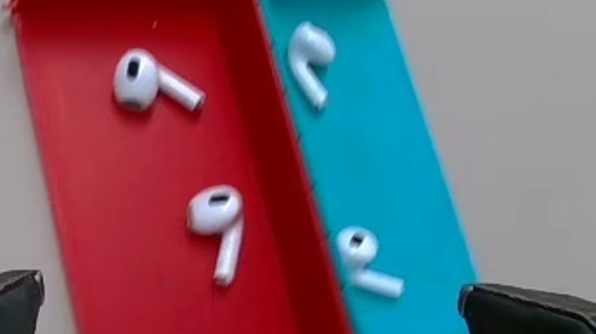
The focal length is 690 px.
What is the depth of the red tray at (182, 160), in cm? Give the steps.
Real size ≈ 7.9 cm
Edges: (50, 194), (292, 133)
Apparent size = sqrt((292 - 50)^2 + (194 - 133)^2) = 250 px
Depth = focal length * real size / apparent size = 690 * 7.9 / 250 = 21.8 cm
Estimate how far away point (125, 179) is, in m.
0.224
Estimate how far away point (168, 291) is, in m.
0.217
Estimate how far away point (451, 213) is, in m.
0.255
